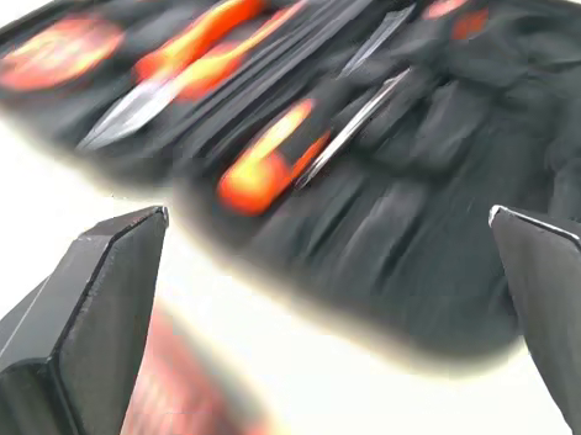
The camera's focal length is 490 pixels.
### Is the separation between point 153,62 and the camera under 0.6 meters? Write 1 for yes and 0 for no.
1

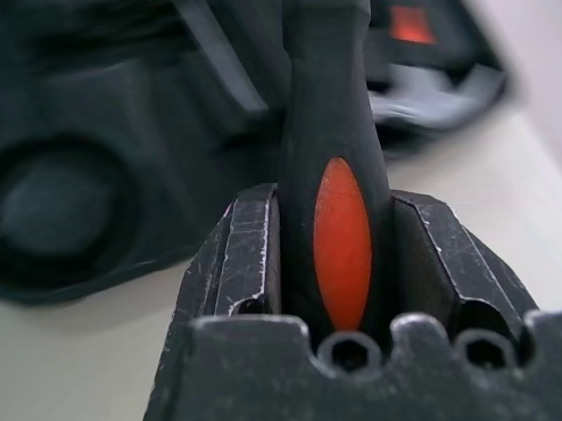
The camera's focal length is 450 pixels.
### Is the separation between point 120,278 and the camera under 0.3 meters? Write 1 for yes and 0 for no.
1

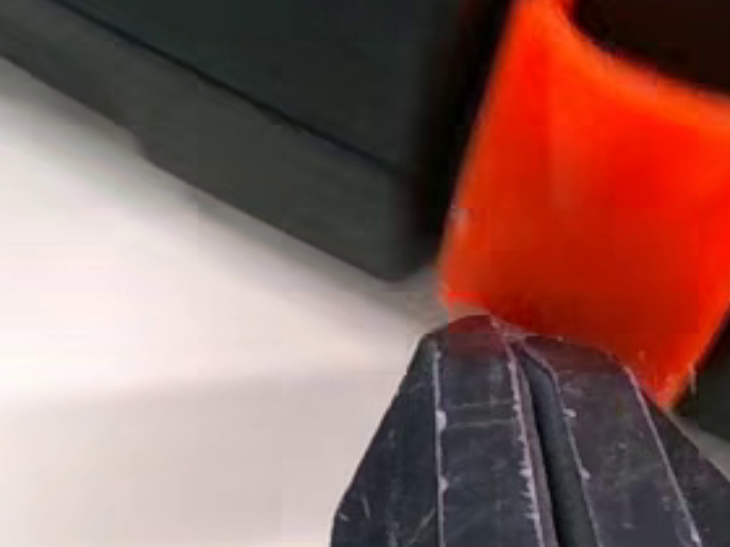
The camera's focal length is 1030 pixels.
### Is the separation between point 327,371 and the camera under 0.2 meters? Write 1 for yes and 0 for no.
1

